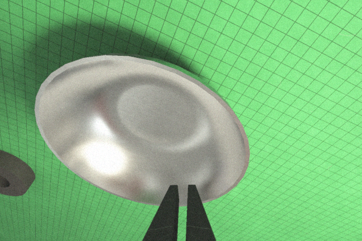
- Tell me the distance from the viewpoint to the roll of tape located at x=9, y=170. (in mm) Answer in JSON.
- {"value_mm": 312}
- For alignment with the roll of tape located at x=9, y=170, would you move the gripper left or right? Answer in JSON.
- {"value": "left"}
